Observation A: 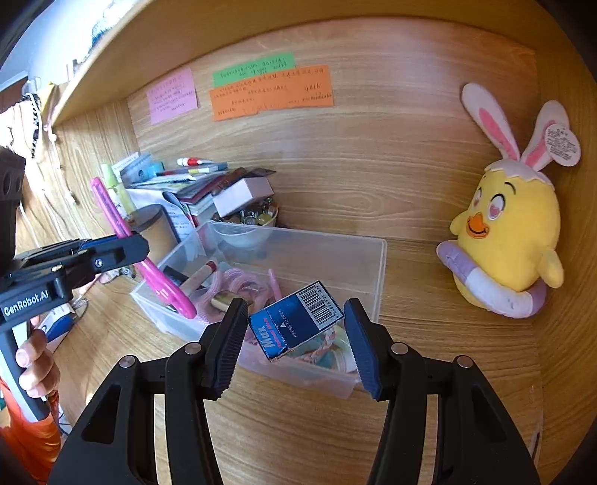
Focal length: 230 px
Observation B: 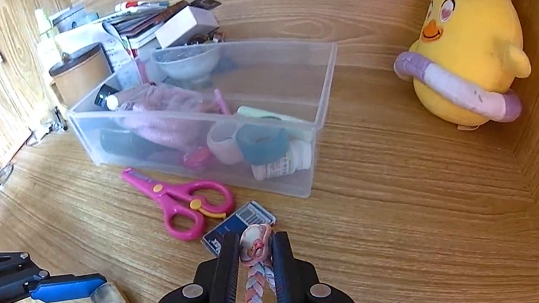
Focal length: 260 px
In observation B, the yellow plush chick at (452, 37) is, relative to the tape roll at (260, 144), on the right.
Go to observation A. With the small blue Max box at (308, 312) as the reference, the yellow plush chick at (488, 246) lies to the right in the picture.
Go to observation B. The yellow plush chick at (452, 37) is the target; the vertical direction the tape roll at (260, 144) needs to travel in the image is up.
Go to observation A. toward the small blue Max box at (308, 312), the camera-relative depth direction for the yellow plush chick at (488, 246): closer
